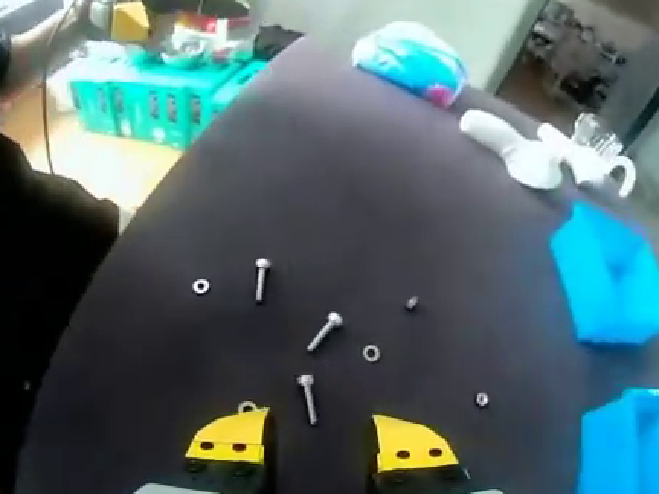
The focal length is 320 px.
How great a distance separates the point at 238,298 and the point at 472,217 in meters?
0.20

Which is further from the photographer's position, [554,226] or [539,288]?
[554,226]

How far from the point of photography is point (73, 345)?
0.438 feet

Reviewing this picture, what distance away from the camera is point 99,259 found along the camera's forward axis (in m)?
0.28

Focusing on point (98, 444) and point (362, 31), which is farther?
point (362, 31)

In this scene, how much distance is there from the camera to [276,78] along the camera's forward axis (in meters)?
0.33

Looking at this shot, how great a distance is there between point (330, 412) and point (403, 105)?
32.6 centimetres

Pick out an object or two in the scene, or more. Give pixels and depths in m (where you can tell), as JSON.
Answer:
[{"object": "dark bench", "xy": [343, 194], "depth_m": 0.238}, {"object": "washer", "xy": [247, 407]}, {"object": "screw", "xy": [307, 397], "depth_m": 0.147}, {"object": "tissue pack", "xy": [411, 58], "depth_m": 0.346}]

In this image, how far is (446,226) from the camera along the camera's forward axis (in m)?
0.24

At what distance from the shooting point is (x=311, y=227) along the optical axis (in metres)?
0.21

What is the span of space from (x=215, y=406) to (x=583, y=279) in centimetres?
29.7

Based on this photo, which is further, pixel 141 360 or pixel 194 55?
pixel 194 55

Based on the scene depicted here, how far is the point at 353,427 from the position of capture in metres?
0.15

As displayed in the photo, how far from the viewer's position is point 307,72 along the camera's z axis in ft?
1.14

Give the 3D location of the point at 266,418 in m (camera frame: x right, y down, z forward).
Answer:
(-0.021, 0.055, 0.093)

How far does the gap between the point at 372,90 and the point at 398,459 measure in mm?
370

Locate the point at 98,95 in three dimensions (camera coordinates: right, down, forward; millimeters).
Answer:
(-1022, -692, 1049)

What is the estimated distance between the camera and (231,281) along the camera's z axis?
0.18m
